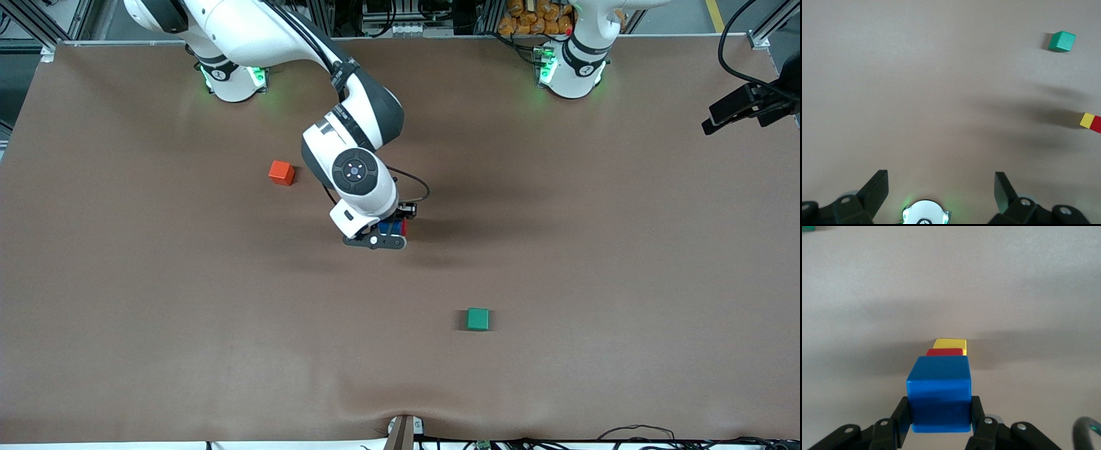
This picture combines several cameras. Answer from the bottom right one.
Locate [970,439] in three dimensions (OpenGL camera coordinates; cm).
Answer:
(0.9, -5.1, -9.1)

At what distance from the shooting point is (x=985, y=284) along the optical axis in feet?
0.895

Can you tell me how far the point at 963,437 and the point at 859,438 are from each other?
1.015 feet

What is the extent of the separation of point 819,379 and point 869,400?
104 mm

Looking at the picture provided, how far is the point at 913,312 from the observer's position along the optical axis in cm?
29.3

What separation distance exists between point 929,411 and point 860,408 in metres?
0.284

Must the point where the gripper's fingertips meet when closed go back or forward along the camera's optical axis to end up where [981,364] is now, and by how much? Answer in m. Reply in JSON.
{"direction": "forward", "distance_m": 0.151}

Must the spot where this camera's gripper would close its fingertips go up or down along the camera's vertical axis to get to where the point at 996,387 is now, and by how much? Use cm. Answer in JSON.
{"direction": "down", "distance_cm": 2.8}

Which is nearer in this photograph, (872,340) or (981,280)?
(981,280)

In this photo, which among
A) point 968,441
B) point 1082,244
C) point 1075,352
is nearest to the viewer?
point 968,441

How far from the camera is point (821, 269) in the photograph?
0.921 feet

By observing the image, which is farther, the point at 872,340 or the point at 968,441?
the point at 872,340

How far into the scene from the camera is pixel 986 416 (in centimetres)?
11.9

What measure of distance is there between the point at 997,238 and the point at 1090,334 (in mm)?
211

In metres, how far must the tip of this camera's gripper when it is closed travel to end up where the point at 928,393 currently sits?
0.030

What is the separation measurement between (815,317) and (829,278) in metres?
0.075

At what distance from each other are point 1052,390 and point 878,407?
0.332 metres

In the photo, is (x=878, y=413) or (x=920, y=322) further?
(x=878, y=413)

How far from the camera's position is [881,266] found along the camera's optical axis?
273 millimetres

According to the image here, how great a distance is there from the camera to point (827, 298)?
294 millimetres

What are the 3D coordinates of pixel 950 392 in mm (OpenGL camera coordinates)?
(-2, -41, -139)

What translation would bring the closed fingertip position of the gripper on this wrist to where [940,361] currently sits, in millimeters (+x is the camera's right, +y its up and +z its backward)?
(-1, 38, -6)

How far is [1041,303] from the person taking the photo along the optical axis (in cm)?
27.6

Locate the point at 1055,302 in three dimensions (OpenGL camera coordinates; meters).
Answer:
(0.157, 0.055, -0.275)

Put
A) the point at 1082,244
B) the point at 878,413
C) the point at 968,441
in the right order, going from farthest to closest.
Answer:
the point at 878,413 → the point at 1082,244 → the point at 968,441

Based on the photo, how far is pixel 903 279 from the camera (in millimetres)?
278

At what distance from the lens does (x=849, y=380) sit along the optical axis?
0.341 meters
